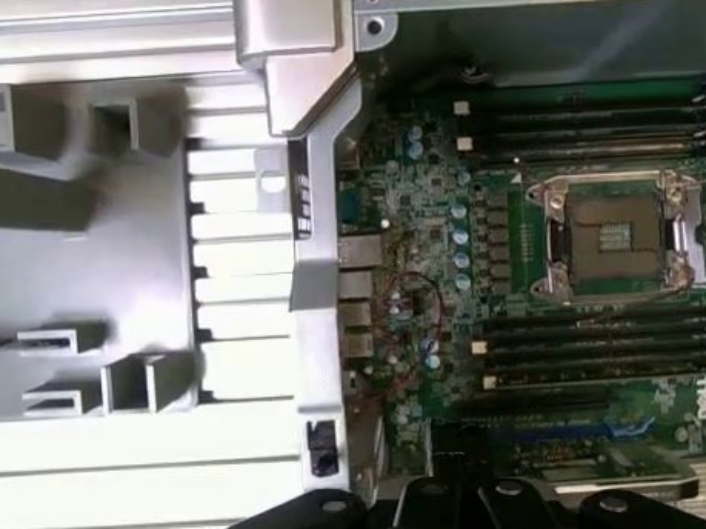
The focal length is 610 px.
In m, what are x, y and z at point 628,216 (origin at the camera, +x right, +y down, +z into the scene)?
(0.161, -0.028, 0.342)

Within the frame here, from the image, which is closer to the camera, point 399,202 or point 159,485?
point 399,202

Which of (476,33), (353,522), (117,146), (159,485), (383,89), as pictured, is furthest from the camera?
(159,485)

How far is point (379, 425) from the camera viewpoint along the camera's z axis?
1.108 feet

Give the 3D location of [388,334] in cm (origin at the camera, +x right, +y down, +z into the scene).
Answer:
(2.1, 4.1, 35.7)

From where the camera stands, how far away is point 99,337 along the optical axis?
0.379 m

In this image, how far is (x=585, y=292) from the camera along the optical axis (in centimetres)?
34.7

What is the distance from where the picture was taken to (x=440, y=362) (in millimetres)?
357

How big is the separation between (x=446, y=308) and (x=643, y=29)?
17.8 centimetres

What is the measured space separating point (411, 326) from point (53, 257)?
0.725ft

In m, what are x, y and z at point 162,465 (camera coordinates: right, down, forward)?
(-0.119, 0.126, 0.387)

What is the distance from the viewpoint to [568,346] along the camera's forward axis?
348mm

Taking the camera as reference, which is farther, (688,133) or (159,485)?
(159,485)

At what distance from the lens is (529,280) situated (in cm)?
35.1

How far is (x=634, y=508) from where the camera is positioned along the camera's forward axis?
0.324 feet

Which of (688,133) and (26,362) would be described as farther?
(26,362)

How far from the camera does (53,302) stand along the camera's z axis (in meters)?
0.382

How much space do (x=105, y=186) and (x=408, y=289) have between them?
0.635ft

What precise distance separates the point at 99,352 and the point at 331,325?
0.749 ft

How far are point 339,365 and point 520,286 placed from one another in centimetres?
17.8

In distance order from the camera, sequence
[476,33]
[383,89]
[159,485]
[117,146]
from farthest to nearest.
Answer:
[159,485]
[117,146]
[383,89]
[476,33]

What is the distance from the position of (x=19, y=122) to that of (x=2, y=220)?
0.077 m

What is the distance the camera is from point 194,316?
0.380 meters
